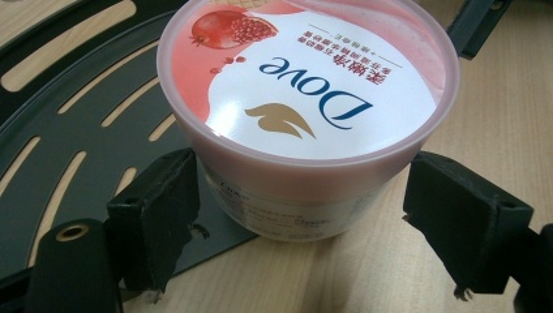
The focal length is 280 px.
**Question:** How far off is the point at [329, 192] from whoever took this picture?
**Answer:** 0.072 m.

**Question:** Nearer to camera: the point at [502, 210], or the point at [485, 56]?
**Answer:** Pretty sure it's the point at [502, 210].

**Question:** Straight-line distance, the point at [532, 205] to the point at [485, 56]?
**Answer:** Somewhere around 0.119 m.

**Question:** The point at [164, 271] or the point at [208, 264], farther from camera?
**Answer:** It's the point at [208, 264].

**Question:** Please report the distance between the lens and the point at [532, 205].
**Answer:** Roughly 0.151 m from the viewpoint.

